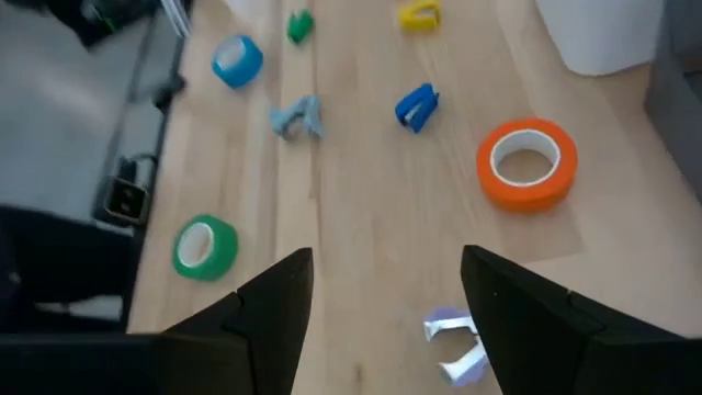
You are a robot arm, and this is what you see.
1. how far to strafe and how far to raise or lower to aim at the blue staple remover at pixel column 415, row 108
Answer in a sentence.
It needs 43 mm to the right and 23 mm up.
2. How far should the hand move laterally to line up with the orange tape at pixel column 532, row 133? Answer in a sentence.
I'd say 114 mm to the right.
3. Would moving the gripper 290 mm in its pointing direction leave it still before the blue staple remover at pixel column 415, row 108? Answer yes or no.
no
